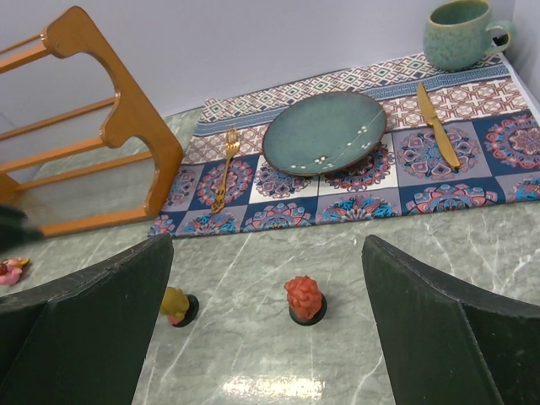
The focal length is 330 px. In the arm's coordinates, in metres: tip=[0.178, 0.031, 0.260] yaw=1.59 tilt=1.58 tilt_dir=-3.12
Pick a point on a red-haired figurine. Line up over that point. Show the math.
Red-haired figurine: pixel (306, 301)
Going straight down, the gripper lands at: (361, 376)
Error right in the image ≈ -0.040 m
Error up in the image ≈ 0.065 m
Image right, in the arm's axes = (cos(yaw), sin(yaw)) = (cos(1.59), sin(1.59)) = (-0.019, 1.000)
Image up, in the arm's axes = (-sin(yaw), cos(yaw)) = (-1.000, -0.019)
Move = error right × image right + error up × image up = -0.040 × (-0.019, 1.000) + 0.065 × (-1.000, -0.019) = (-0.064, -0.041) m
New position = tip + move = (0.178, 0.031) + (-0.064, -0.041) = (0.114, -0.010) m
Length of the move = √((-0.064)² + (-0.041)²) = 0.076 m
Lined up already (within 0.02 m)? 0.076 ≥ 0.02, so no
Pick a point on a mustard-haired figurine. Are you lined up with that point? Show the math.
Mustard-haired figurine: pixel (180, 308)
Going straight down, the gripper lands at: (361, 376)
Error right in the image ≈ -0.212 m
Error up in the image ≈ 0.086 m
Image right, in the arm's axes = (cos(yaw), sin(yaw)) = (cos(1.59), sin(1.59)) = (-0.019, 1.000)
Image up, in the arm's axes = (-sin(yaw), cos(yaw)) = (-1.000, -0.019)
Move = error right × image right + error up × image up = -0.212 × (-0.019, 1.000) + 0.086 × (-1.000, -0.019) = (-0.082, -0.214) m
New position = tip + move = (0.178, 0.031) + (-0.082, -0.214) = (0.096, -0.183) m
Length of the move = √((-0.082)² + (-0.214)²) = 0.229 m
Lined up (within 0.02 m)? 0.229 ≥ 0.02, so no
